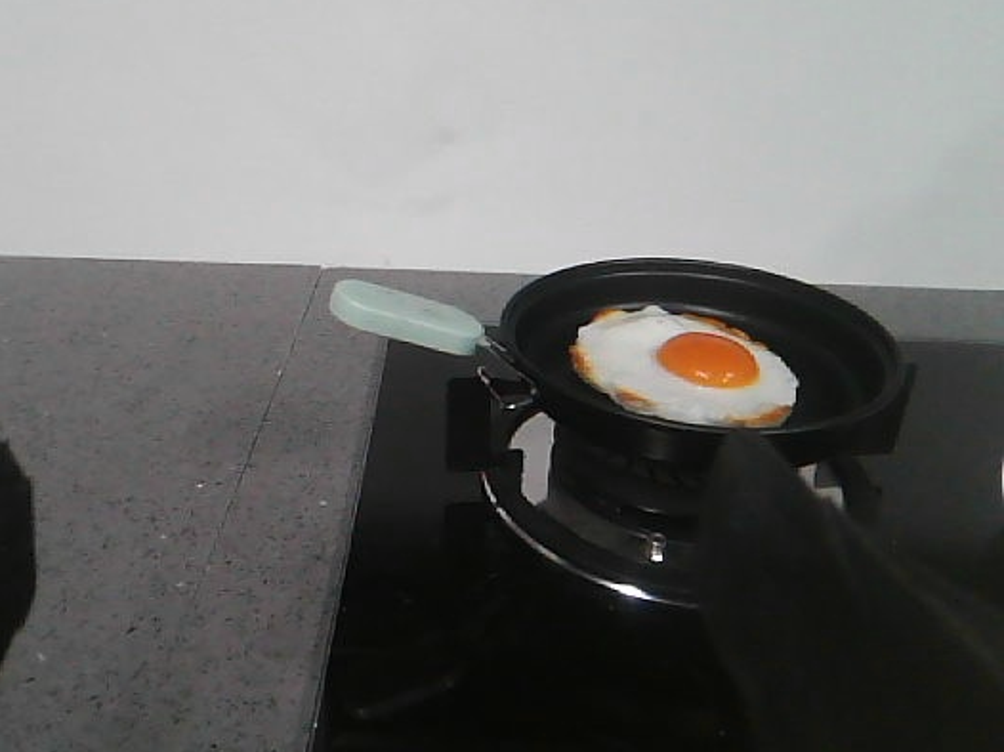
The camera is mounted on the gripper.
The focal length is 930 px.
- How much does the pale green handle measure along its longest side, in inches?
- 2.5 inches.
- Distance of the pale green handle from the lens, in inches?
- Roughly 14.6 inches from the viewpoint.
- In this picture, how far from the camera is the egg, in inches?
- Roughly 16.1 inches from the viewpoint.
